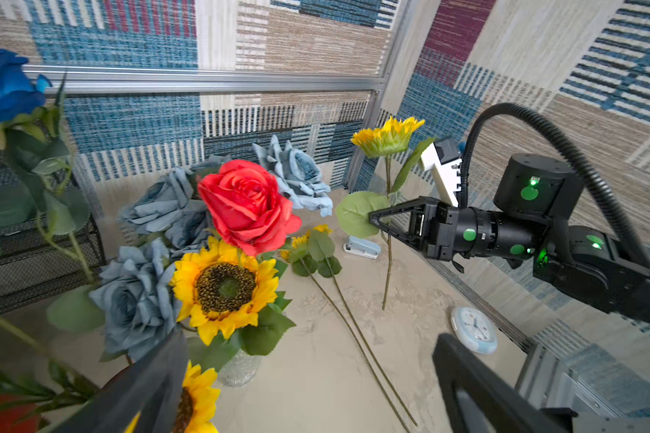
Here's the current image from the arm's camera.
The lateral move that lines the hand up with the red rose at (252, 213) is 5.0 cm to the left.
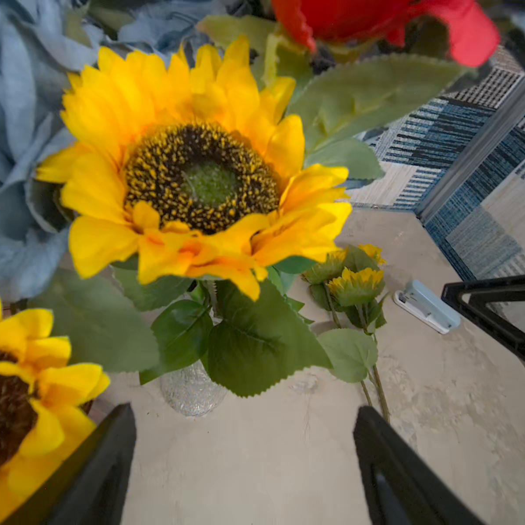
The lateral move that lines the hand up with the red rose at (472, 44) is 5.9 cm to the right.
